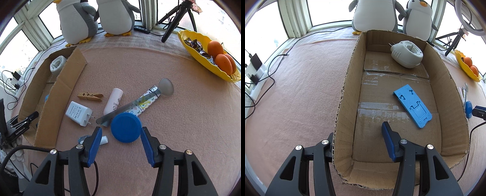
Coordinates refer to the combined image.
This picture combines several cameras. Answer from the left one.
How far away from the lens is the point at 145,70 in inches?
7.76

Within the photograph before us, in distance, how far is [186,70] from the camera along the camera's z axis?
0.592 ft

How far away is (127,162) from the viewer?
137mm

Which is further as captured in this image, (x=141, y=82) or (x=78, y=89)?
(x=78, y=89)

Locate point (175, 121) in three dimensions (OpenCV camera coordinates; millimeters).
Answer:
(100, 31, 147)

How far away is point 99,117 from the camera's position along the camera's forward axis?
17.5 centimetres

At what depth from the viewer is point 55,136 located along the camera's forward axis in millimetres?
165

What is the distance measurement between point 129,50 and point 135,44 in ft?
0.13

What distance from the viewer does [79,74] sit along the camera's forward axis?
8.70 inches

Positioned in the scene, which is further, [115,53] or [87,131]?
[115,53]

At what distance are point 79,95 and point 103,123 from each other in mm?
90

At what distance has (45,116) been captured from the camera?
135mm

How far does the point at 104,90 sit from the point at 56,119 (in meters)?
0.13

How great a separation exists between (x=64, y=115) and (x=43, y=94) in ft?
0.47

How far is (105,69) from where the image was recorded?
21.7cm

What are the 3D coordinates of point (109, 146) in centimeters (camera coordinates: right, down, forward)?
(-1.9, 7.4, 15.1)

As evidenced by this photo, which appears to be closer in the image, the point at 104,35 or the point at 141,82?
the point at 141,82

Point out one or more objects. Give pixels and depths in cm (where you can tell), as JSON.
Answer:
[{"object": "tripod", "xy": [176, 19]}, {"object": "blue round lid", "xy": [125, 127], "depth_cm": 14.1}, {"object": "wooden clothespin", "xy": [90, 96], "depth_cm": 18.2}, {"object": "patterned tube", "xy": [144, 102], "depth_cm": 16.0}, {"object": "pink tube", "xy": [113, 101], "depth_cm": 16.2}, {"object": "white charger", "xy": [79, 113], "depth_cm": 16.0}]
